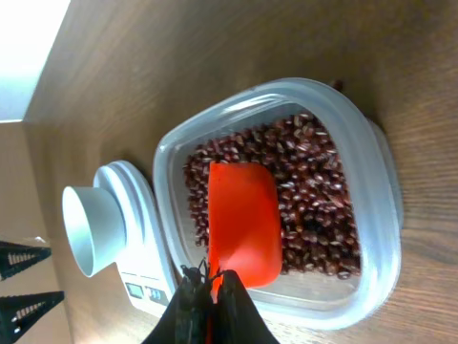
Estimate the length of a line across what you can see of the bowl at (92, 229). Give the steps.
Real size ≈ 10.1 cm
Edge pixels: (85, 188), (105, 266)
Size in the image = √((105 - 85)² + (266 - 188)²) = 81 px
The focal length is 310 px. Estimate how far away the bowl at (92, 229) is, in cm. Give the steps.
Distance from the camera = focal length × real size / size in the image = 310 × 10.1 / 81 = 38.7 cm
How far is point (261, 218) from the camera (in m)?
0.132
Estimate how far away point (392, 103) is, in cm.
16.9
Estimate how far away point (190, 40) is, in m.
0.294
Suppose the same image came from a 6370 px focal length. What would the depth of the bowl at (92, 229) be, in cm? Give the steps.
Distance from the camera = focal length × real size / size in the image = 6370 × 10.1 / 81 = 794.3 cm
